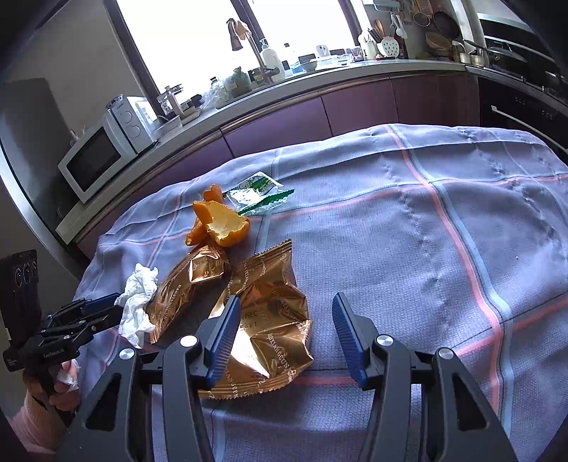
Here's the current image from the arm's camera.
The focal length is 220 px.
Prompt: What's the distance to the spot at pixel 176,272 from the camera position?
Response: It's roughly 0.180 m from the lens.

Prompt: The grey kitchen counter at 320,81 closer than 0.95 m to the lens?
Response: Yes

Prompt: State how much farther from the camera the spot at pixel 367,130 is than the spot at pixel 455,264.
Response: Around 0.149 m, I think.

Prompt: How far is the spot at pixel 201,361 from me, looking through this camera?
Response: The depth is 0.069 m.

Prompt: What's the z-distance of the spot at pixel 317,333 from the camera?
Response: The depth is 0.126 m.

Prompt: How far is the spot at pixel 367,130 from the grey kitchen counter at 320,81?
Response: About 0.465 m apart.

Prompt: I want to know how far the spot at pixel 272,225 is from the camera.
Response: Close to 0.212 m.

